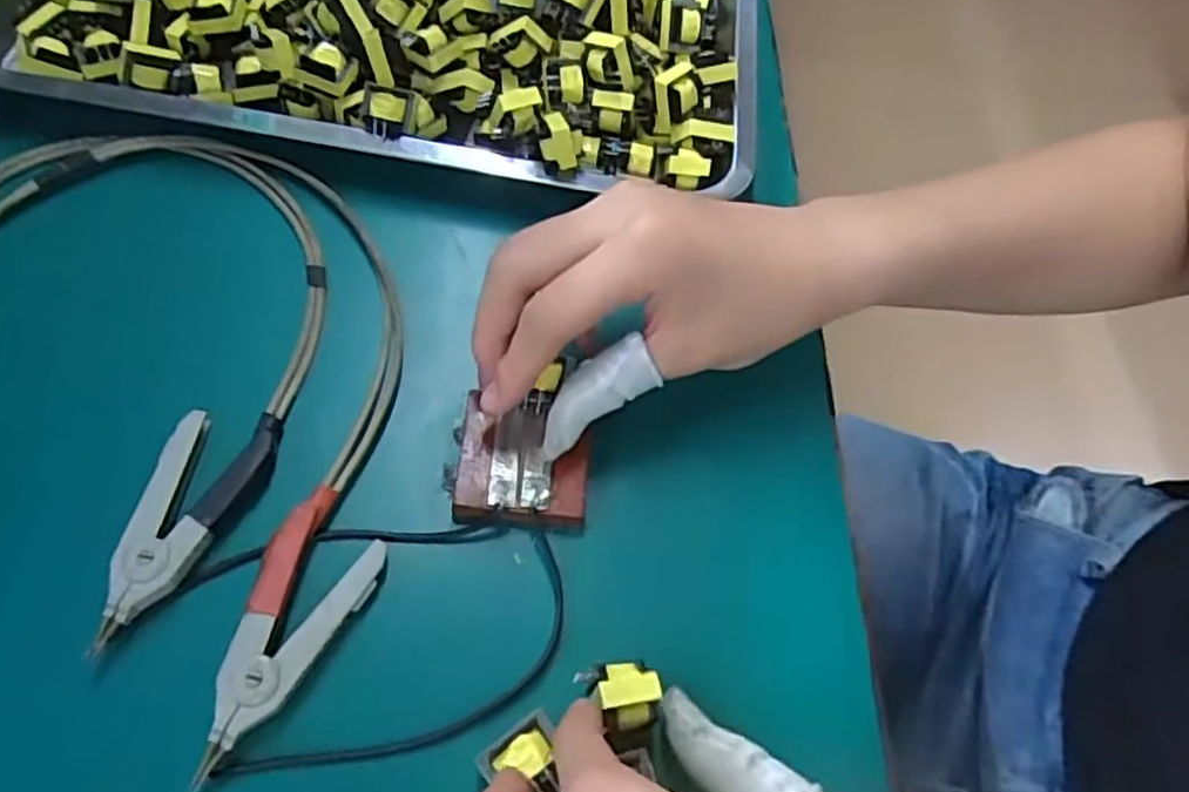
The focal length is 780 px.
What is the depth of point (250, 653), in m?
0.254
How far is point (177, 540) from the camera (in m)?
0.267
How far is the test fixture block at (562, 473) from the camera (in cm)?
29.6
